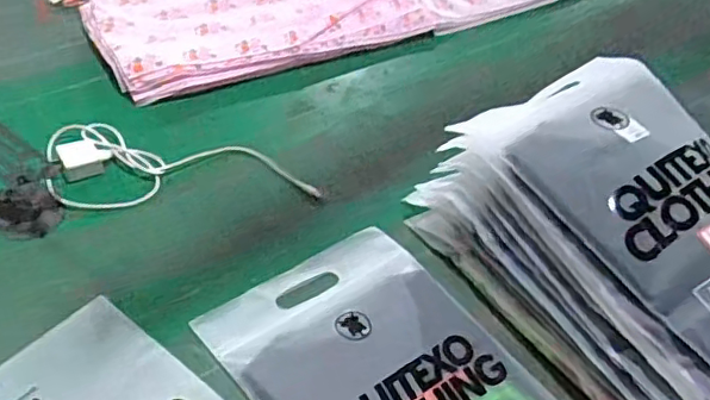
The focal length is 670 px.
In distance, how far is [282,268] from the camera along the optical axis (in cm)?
72.3

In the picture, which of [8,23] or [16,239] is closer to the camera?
[16,239]

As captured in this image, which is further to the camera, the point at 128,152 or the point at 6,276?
the point at 128,152

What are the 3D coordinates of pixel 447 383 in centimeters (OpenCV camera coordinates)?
(8.7, 17.6, 63.2)

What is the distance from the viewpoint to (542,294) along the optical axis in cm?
65.1

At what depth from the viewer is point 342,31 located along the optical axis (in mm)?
1014

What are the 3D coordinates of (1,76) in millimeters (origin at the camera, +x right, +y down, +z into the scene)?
(-483, -167, 916)

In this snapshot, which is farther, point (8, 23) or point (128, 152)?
point (8, 23)

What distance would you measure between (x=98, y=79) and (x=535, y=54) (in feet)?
2.160

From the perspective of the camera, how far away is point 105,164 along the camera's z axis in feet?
2.538

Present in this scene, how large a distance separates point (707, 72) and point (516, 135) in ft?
2.441

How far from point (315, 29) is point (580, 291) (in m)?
0.572

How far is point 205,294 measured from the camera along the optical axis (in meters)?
0.679

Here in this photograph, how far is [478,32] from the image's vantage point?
3.696ft

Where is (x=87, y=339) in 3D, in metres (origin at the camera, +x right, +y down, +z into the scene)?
(-0.256, 0.134, 0.622)

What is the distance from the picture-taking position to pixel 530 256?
651mm

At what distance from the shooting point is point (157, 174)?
792 millimetres

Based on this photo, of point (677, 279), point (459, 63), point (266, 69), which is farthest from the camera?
point (459, 63)

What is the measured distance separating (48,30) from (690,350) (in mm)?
906

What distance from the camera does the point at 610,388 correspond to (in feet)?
2.068

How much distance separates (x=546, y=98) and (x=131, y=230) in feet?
1.517

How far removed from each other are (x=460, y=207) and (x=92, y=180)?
41.5 cm

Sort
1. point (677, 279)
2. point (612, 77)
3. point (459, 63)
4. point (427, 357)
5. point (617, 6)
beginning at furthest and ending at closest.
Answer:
1. point (617, 6)
2. point (459, 63)
3. point (612, 77)
4. point (427, 357)
5. point (677, 279)
